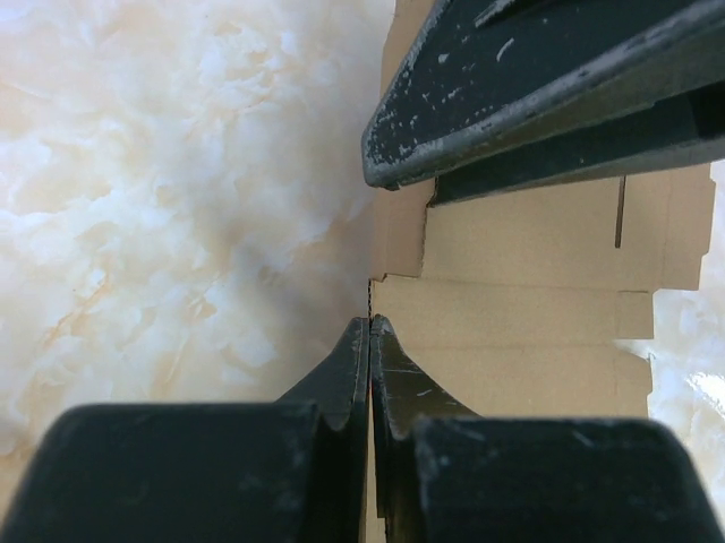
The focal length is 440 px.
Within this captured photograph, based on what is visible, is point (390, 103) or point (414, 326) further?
point (414, 326)

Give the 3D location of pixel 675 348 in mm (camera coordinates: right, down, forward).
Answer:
(158, 40, 225)

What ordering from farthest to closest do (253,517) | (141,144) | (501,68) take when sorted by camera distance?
(141,144) → (501,68) → (253,517)

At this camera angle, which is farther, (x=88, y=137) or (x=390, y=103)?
(x=88, y=137)

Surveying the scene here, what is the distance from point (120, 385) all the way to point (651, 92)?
0.18 meters

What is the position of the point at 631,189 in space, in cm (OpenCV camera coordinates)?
(12.3, -3.9, 20.5)

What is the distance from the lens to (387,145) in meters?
0.09

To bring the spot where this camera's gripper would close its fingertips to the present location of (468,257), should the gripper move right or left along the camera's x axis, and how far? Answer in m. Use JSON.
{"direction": "right", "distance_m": 0.039}

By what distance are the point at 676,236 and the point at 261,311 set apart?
0.664 feet

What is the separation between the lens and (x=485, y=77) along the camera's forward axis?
0.08 metres

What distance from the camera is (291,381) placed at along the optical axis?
0.583ft

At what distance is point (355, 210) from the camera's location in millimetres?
198

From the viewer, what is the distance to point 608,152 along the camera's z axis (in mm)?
98

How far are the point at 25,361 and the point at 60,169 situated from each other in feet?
0.24

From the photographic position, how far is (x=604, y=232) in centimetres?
20.1

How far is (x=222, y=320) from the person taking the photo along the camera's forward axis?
176 millimetres

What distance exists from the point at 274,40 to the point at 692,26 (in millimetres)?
189

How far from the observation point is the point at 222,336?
0.17 meters

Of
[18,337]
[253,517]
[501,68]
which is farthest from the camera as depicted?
[18,337]

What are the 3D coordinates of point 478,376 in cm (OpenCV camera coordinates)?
(4.5, 4.3, 18.1)

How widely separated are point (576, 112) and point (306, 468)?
6.8cm

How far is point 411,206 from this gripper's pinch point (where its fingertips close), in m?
0.05

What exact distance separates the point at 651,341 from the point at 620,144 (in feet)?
0.55

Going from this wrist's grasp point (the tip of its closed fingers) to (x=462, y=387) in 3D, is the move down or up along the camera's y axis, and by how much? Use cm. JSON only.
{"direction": "down", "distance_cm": 2.8}

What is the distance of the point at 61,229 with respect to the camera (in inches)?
6.61

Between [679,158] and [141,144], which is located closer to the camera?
[679,158]

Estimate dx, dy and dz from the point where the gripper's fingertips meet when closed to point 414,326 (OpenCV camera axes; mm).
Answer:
(17, 2, 21)
